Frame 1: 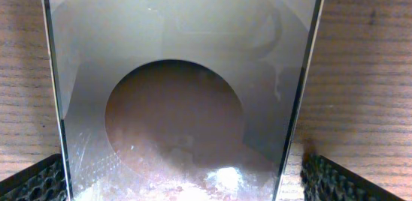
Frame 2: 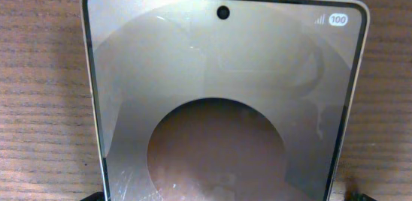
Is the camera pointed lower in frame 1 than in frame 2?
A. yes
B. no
A
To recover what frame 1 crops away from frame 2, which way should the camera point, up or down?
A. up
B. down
A
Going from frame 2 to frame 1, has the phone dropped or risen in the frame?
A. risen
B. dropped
A
